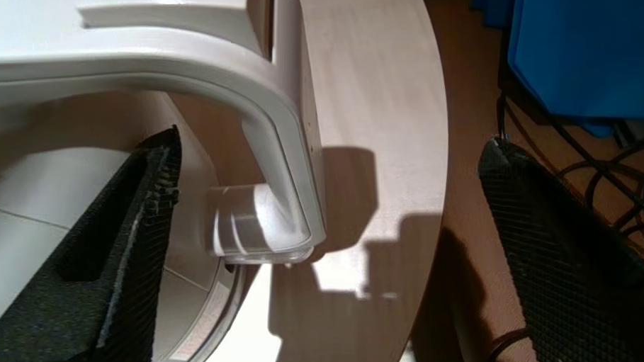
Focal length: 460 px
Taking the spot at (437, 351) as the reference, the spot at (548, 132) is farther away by 0.080 m.
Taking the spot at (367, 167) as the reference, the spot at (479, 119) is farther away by 0.319 m.
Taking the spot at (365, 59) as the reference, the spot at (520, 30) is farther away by 0.199 m.
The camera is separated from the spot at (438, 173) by 0.246 m.
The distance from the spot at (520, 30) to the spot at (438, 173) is 0.304 m.
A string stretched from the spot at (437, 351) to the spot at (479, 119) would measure 0.275 m.
